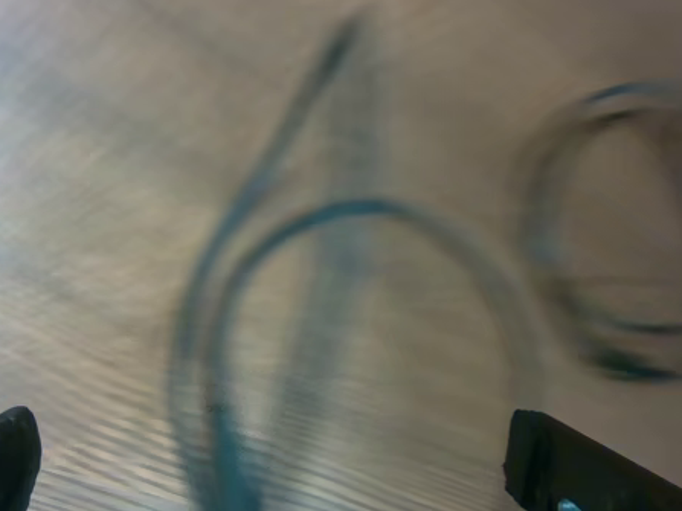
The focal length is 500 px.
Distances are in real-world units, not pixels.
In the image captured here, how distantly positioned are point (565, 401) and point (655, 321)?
0.072m

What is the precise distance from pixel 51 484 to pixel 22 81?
4.97 inches

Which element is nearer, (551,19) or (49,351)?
(49,351)

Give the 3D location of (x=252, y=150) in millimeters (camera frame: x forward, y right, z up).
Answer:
(178, -33, 38)

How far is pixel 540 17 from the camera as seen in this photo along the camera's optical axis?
25.1 centimetres

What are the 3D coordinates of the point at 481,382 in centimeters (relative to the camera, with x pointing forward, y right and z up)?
(21.4, 5.7, -5.3)

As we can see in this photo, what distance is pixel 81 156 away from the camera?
0.152m

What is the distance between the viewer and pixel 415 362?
0.657 feet

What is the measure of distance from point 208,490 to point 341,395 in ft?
0.186

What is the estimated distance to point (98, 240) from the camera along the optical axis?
0.498ft

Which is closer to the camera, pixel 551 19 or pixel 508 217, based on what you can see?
pixel 508 217

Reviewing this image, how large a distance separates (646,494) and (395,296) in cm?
13.3

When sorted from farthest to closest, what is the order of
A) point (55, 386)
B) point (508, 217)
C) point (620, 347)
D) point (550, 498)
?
point (620, 347) > point (508, 217) > point (55, 386) > point (550, 498)

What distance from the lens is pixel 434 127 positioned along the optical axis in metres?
0.216

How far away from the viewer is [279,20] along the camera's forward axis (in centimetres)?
18.8

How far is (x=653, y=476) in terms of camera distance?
7.3cm

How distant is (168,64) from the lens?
167mm

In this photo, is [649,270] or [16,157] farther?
[649,270]

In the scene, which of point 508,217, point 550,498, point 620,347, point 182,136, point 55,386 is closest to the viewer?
point 550,498

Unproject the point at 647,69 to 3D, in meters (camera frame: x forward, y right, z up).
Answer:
(0.281, 0.161, 0.099)

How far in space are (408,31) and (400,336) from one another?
0.128m

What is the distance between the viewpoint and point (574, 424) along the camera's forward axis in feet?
0.767
